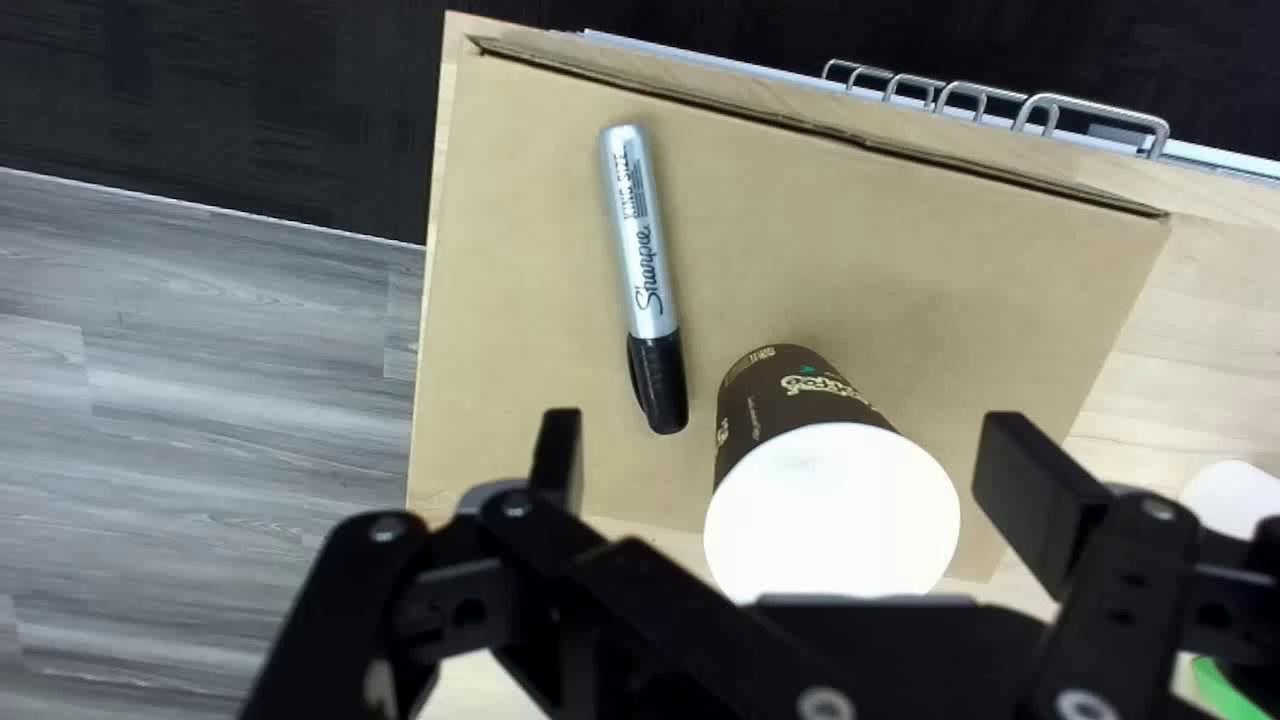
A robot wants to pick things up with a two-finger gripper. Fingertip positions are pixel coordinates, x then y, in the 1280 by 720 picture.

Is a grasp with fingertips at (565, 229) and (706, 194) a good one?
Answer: Yes

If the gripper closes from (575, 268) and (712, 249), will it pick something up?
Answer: Yes

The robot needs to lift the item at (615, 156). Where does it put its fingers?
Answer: [[591, 320], [705, 270]]

